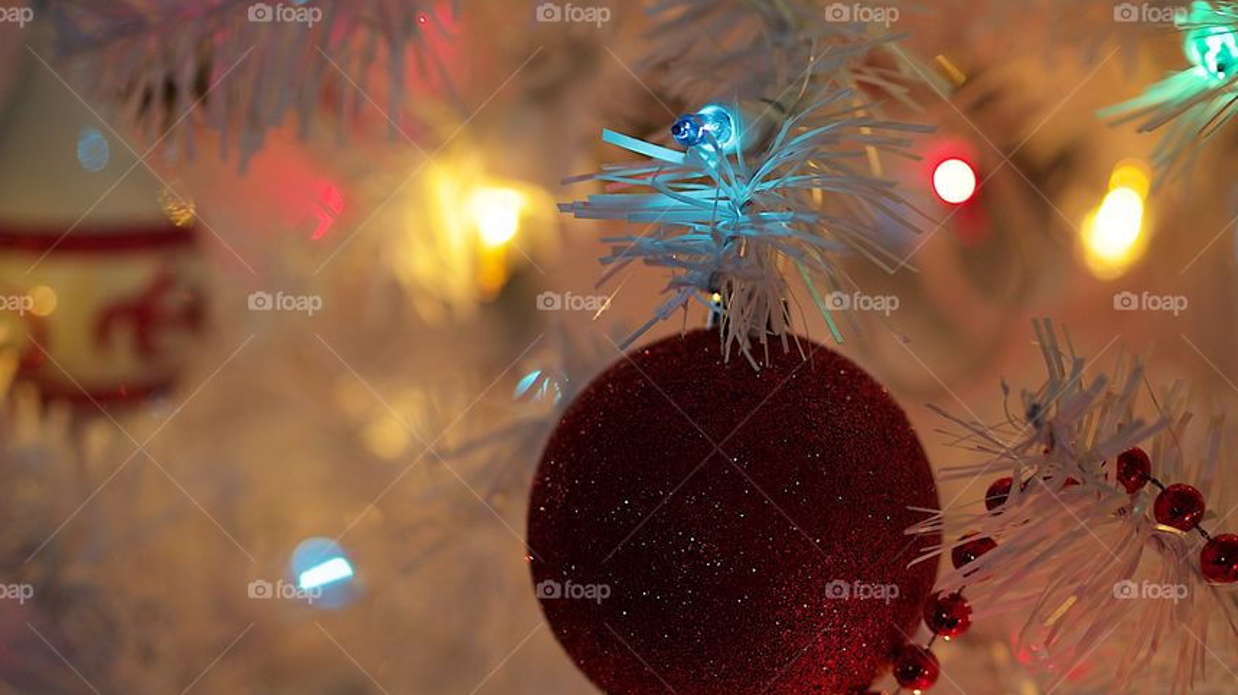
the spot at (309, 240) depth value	388 mm.
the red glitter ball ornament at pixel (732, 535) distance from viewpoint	277 mm.
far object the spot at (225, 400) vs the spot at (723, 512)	The spot at (225, 400).
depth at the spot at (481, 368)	388 mm.
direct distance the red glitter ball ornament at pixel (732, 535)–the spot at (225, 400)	162 mm.
